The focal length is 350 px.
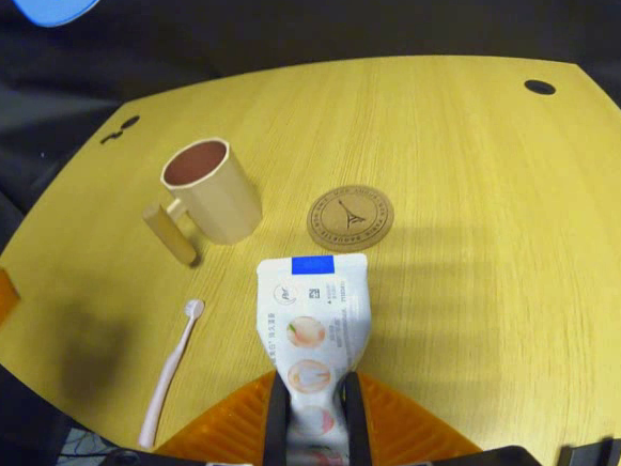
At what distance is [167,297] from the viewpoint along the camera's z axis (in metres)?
0.340

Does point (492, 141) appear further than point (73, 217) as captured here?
No

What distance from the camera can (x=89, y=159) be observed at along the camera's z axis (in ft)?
2.157

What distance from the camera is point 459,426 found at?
7.65 inches

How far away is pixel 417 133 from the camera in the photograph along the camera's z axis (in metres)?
0.423

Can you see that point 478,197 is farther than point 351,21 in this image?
No

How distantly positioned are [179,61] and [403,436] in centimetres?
82.6

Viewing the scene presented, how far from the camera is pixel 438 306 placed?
0.265 m

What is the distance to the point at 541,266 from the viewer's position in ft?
0.849

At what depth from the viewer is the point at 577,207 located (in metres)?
0.284

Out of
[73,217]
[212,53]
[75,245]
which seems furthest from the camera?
[212,53]

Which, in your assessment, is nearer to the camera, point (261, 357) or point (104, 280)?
point (261, 357)

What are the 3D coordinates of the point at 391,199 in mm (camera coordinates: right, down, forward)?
(87, -41, 357)

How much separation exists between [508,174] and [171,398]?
0.433 metres

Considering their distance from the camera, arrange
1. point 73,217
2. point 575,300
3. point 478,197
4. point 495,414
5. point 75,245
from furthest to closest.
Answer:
point 73,217 > point 75,245 > point 478,197 > point 575,300 > point 495,414

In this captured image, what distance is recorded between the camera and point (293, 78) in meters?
0.632

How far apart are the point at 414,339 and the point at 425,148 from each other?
26.8 centimetres

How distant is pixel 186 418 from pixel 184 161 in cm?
29.0

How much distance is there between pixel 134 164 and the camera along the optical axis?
56.4cm

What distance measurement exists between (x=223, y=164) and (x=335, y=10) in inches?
17.43

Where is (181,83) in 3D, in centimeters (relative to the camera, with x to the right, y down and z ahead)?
(-31.6, -41.0, 72.2)

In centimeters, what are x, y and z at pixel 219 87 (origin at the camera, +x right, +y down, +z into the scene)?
(-20.9, -37.8, 70.3)

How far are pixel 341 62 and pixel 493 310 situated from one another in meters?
0.620
